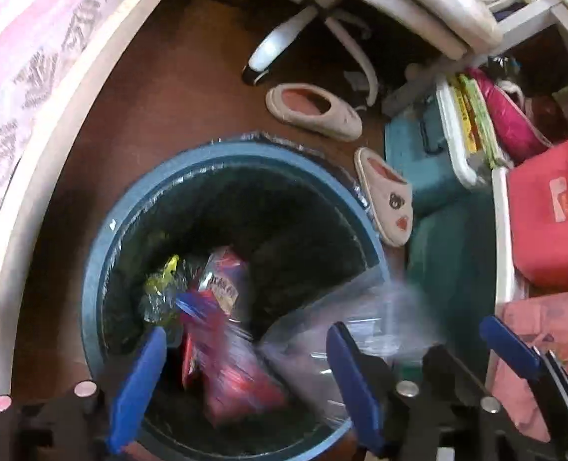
From the camera, how far is the blue trash bin at x=99, y=286 in centimeters? -> 17
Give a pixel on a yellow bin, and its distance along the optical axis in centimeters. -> Not in view
